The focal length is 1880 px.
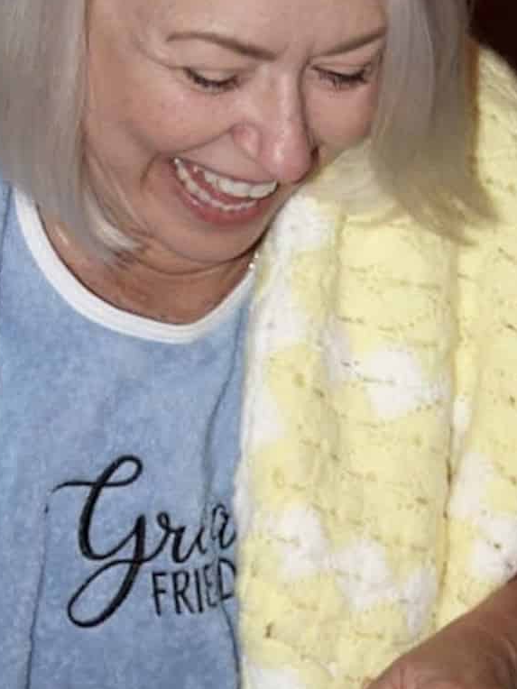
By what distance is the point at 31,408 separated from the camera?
1.39m

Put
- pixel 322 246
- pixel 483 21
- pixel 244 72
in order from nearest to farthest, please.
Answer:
pixel 244 72 → pixel 322 246 → pixel 483 21

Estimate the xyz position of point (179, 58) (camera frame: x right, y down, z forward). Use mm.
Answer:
(-52, -186, 1241)

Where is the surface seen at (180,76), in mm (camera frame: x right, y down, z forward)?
(-51, -176, 1251)

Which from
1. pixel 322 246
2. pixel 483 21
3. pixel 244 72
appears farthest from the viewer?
pixel 483 21

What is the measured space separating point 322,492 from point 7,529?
24cm

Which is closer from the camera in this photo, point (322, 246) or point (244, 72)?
point (244, 72)

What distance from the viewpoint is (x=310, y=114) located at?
51.2 inches

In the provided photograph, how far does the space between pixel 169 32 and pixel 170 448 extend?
1.13ft

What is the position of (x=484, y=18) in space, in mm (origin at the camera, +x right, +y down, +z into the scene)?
(267, -384, 2247)

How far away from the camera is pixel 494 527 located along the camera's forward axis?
56.6 inches

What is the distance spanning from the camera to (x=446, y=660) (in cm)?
133

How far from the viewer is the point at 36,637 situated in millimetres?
1420

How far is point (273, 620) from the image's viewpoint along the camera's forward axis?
1.41 metres

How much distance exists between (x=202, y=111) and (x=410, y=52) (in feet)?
0.52

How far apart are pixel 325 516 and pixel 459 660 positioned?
17cm

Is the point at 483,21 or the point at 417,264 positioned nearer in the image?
the point at 417,264

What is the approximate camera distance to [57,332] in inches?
55.2

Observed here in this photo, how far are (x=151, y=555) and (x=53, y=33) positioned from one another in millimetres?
401

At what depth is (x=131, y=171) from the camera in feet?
4.40

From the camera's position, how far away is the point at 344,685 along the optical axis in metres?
1.46

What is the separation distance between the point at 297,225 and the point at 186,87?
0.82ft

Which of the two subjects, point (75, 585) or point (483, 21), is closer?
point (75, 585)
